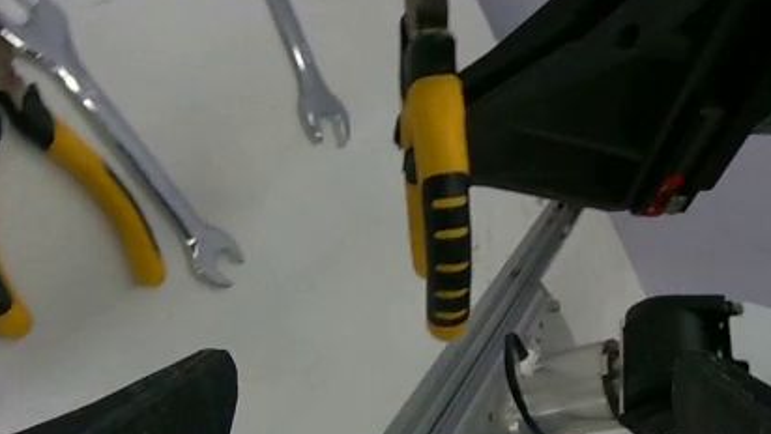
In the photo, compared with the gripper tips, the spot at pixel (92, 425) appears lower.
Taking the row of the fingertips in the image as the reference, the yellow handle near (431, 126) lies above it.
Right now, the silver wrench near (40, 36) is 11 inches from the gripper tips.
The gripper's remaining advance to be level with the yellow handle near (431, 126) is 3 inches.
